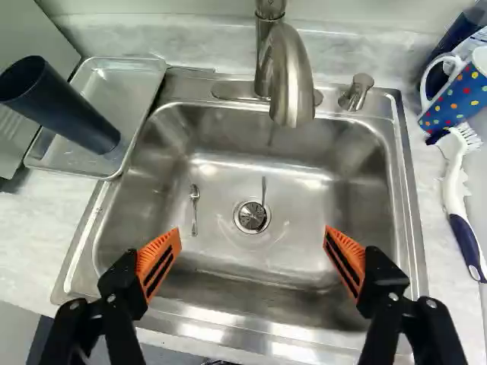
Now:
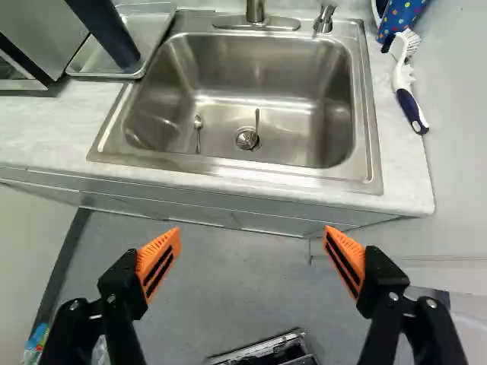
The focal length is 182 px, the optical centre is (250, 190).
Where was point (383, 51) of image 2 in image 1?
[428, 142]
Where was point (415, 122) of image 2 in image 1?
[473, 268]
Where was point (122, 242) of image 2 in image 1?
hidden
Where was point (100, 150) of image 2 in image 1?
[66, 289]
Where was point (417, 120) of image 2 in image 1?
[476, 267]
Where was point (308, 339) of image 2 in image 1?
out of view
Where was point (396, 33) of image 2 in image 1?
[451, 129]
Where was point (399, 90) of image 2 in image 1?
[453, 216]
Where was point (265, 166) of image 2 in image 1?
[282, 330]
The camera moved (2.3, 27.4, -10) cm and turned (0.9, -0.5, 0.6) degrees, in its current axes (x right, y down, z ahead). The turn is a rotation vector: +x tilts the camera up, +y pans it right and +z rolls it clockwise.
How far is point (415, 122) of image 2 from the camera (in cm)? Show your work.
Match in image 1: (473, 268)
Lens distortion: too large to triangulate
Depth ≈ 38.4 cm
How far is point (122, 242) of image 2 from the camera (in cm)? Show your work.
Match in image 1: hidden, so can't triangulate
Depth ≈ 121.1 cm
